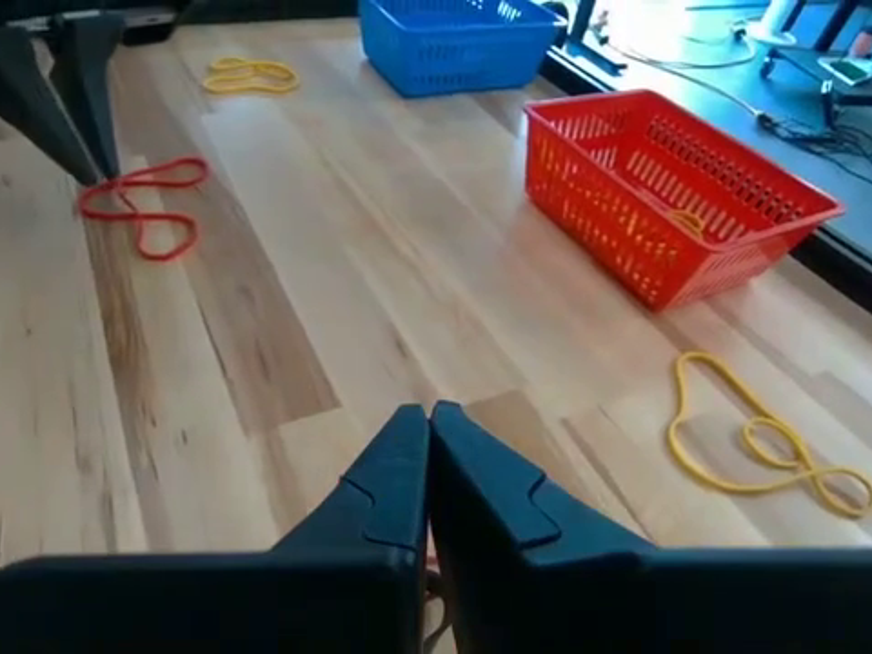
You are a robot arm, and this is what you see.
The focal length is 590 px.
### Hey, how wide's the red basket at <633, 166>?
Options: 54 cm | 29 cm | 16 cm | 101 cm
16 cm

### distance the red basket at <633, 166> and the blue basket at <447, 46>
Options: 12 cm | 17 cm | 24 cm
17 cm

